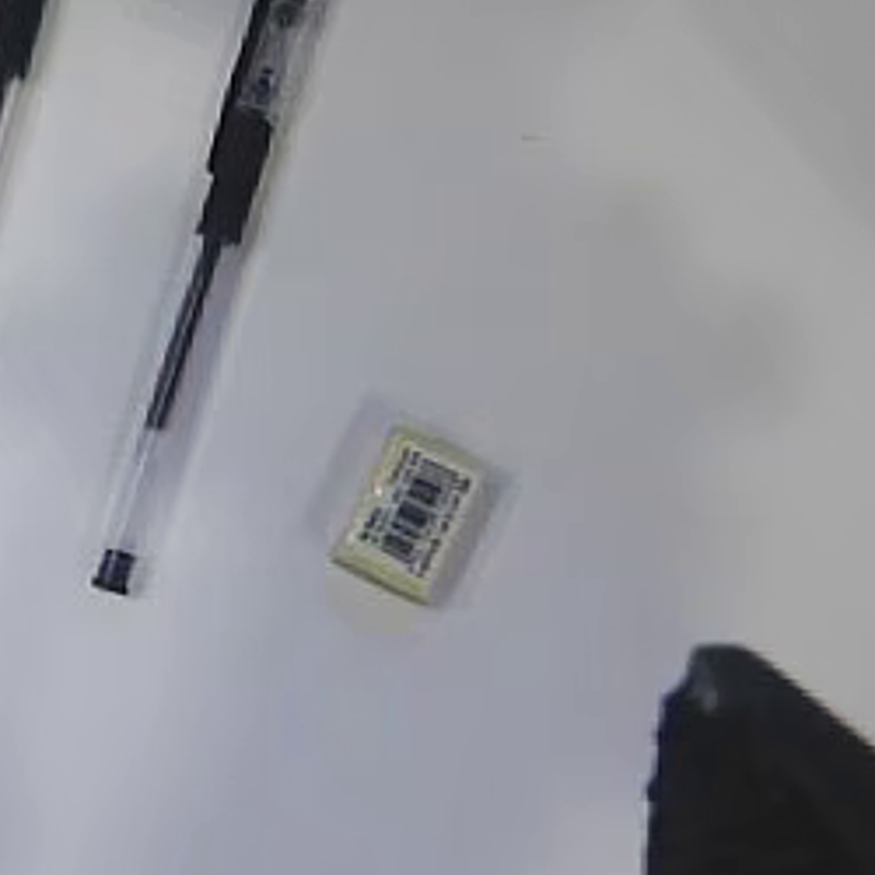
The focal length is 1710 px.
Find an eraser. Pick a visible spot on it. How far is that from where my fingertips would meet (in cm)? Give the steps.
Where the fingertips would meet: at (204, 703), depth ≈ 12.1 cm
Eraser: at (414, 512), depth ≈ 36.0 cm
Forward = object depth - fingertip depth = 36.0 - 12.1 = 23.9 cm
Right of the fingertips ≈ 4.2 cm
Down from the fingertips ≈ 1.0 cm
Straight-line distance = sqrt(forward^2 + right^2 + down^2) = sqrt(23.9^2 + 4.2^2 + 1.0^2) = 24.3 cm
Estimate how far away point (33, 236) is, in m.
0.39
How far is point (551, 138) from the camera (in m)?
0.39
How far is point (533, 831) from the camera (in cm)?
35.0
